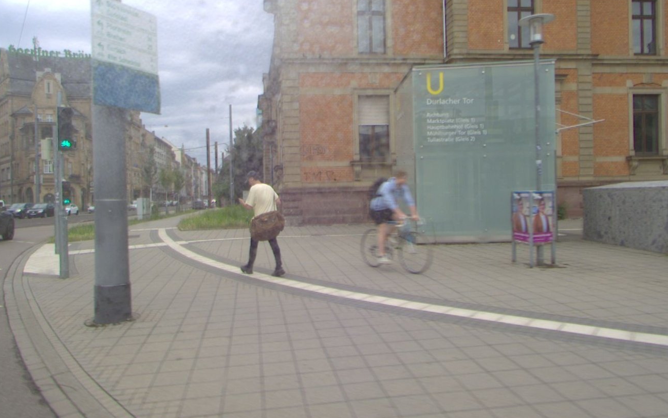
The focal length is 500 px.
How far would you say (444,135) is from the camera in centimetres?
1237

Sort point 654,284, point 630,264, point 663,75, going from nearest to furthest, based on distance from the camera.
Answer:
point 654,284 < point 630,264 < point 663,75

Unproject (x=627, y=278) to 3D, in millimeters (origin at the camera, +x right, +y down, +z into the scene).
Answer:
(4257, 976, 7715)

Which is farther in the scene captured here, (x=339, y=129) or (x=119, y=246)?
(x=339, y=129)

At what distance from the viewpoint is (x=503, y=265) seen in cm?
925

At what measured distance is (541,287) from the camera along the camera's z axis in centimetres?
723

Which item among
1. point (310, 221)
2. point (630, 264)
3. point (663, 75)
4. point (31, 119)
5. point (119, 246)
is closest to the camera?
point (119, 246)

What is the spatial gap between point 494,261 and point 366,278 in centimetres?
292

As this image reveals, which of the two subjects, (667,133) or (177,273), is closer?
(177,273)

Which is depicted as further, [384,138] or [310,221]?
[384,138]

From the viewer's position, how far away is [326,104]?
68.2 feet

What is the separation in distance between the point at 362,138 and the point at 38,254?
1641 cm

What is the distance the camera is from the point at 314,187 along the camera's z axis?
20.7m

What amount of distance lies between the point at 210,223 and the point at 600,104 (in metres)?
17.5

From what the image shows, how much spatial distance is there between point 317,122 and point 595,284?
48.6 feet

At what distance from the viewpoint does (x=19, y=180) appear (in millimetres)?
73053

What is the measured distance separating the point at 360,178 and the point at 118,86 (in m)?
15.7

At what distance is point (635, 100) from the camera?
23.6 meters

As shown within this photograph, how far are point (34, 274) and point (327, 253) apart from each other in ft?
20.0

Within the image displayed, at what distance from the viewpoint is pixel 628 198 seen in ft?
36.6

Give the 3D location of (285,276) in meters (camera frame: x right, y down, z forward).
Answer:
(-0.83, 1.10, 8.54)

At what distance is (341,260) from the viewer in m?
10.1

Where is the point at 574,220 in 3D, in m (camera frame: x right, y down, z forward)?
(9.80, 0.44, 21.44)
